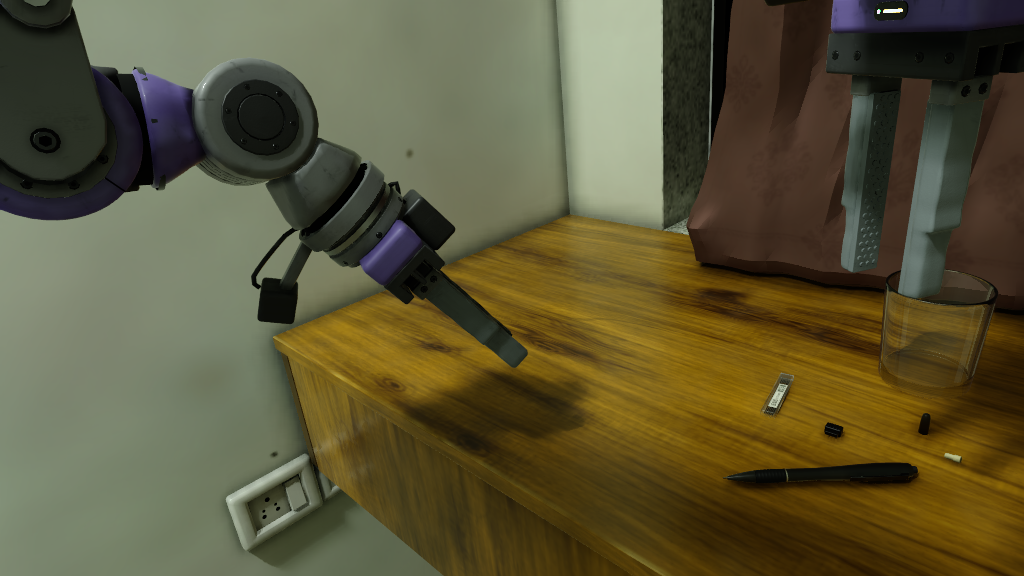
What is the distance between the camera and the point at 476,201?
97.8 centimetres

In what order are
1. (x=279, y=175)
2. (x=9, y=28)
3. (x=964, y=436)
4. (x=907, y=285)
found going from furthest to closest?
(x=964, y=436) > (x=279, y=175) > (x=907, y=285) > (x=9, y=28)

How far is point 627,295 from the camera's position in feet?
2.598

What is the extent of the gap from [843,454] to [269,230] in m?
0.645

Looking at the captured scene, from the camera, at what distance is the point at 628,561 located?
0.418 meters

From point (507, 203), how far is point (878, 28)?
2.468ft

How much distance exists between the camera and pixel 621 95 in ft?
3.211

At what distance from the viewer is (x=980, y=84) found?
27.7 cm

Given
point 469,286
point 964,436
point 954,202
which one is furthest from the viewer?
point 469,286

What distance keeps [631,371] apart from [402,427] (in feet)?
0.763

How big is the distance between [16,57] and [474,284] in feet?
2.090

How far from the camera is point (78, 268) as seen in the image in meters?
0.624

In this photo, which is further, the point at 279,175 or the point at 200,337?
the point at 200,337

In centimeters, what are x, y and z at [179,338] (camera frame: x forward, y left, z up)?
(70.7, 37.8, -5.7)

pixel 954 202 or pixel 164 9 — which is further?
pixel 164 9

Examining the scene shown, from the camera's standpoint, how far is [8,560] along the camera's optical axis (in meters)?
0.636

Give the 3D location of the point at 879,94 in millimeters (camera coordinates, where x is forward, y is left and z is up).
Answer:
(321, -190, 100)

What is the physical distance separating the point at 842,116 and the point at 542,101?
481mm

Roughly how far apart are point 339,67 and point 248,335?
0.349m

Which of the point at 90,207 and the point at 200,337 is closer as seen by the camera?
the point at 90,207

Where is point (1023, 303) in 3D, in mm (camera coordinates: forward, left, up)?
(637, -524, -16)

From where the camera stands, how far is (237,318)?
0.749 meters

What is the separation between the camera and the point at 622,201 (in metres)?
1.049
